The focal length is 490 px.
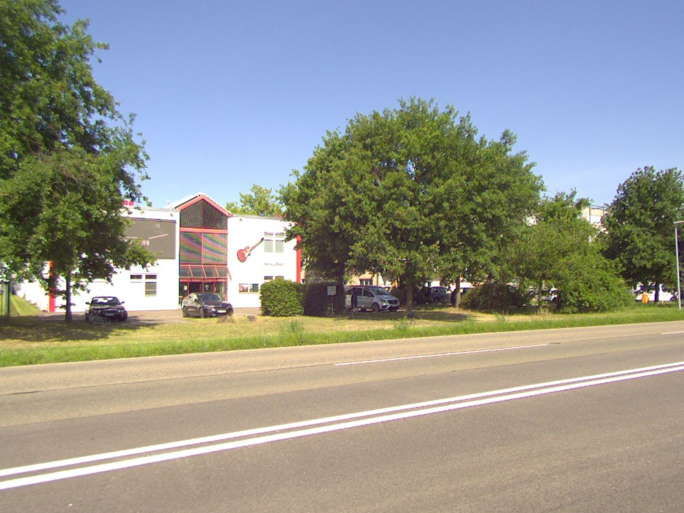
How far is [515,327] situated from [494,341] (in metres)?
4.58

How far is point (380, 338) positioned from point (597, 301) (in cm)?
2821

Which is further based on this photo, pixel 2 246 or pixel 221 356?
pixel 2 246

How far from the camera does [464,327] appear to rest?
51.6 ft

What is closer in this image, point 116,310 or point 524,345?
point 524,345

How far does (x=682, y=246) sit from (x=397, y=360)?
128ft

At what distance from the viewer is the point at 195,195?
131ft

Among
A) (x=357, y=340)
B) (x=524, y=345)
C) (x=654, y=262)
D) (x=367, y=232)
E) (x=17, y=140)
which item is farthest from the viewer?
(x=654, y=262)

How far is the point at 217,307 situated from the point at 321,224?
812 cm

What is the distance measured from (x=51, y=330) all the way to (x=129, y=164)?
6787mm

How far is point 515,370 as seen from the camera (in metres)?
7.81

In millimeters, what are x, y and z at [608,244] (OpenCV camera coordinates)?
(22083, -924, 43037)

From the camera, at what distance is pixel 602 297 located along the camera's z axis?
118 feet

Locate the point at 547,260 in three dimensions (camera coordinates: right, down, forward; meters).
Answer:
(13.24, 0.29, 33.14)

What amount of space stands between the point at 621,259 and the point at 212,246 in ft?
106

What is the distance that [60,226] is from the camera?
13.8 m

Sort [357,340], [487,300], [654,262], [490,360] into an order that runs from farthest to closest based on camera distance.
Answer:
[654,262]
[487,300]
[357,340]
[490,360]

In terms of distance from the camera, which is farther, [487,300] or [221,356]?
[487,300]

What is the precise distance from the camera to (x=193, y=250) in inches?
1573

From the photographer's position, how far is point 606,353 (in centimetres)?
993

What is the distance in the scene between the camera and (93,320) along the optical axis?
22.4m

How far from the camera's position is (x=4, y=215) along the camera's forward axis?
13609mm

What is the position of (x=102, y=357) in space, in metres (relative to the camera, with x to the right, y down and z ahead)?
(-4.73, 1.91, 9.32)
